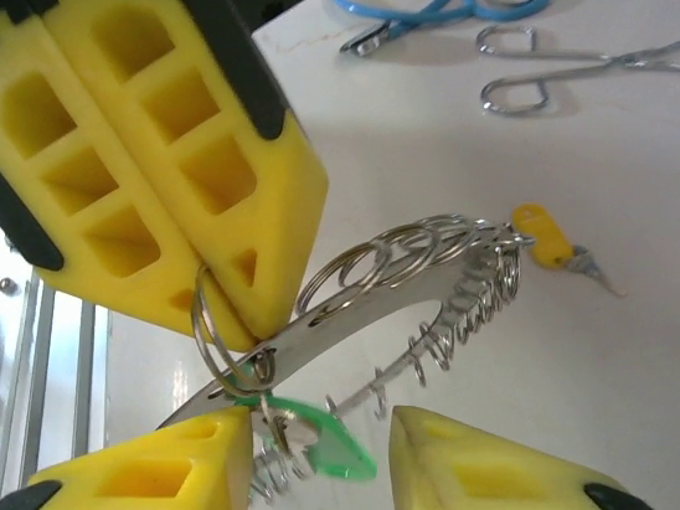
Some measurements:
For the silver key @ (581, 263) to switch to the other side of the gripper, must it move right or left in the camera's view?

left

If I widen the canvas only on the side where the yellow key @ (554, 251) lies relative to the gripper, do I extend the left or right edge?

right

